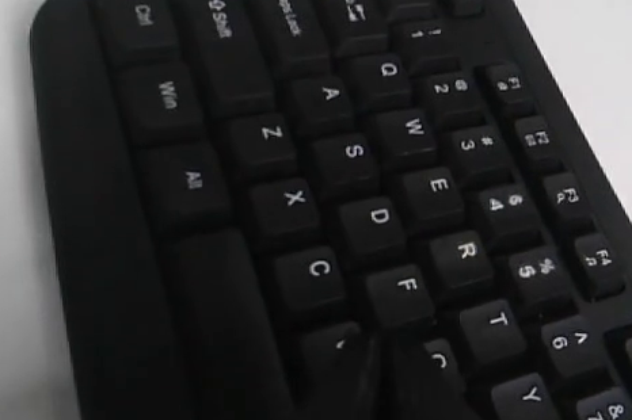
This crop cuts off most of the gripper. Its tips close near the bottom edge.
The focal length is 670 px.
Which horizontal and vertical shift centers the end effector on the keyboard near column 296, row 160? Left: 0.8 in; up: 1.3 in
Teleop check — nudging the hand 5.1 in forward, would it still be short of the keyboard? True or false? False
